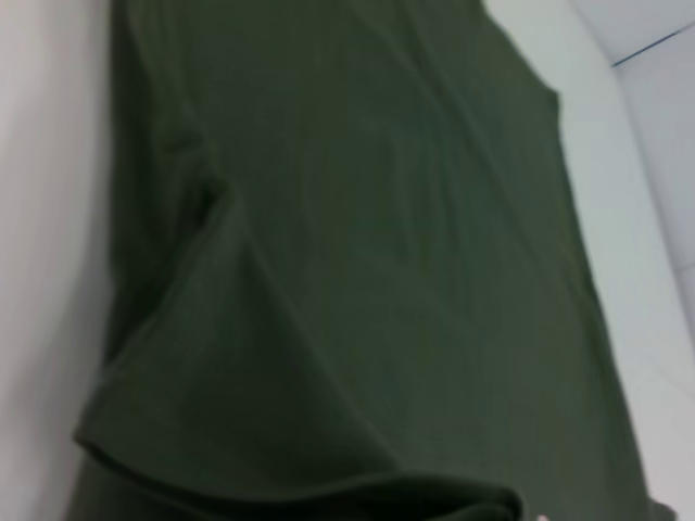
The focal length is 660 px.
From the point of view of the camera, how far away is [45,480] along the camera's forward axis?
0.543ft

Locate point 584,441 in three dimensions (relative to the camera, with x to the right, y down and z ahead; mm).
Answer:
(157, 114, 428)

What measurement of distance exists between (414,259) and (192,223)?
147 millimetres

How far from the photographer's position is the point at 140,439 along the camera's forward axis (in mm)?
188

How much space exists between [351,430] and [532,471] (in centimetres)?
16.2

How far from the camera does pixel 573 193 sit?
0.61 meters

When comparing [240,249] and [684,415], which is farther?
[684,415]

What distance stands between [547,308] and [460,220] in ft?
0.35

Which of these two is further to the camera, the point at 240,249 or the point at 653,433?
the point at 653,433

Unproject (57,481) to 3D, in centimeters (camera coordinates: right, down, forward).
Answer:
(-7.1, 5.5, 16.8)

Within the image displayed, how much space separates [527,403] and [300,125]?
20.9 cm

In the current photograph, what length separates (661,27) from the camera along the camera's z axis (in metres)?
0.93

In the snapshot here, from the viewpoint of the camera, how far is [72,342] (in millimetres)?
183

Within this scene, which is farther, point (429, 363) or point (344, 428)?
point (429, 363)

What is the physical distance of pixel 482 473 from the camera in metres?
0.32

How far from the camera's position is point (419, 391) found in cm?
30.7

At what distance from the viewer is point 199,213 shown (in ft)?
0.78
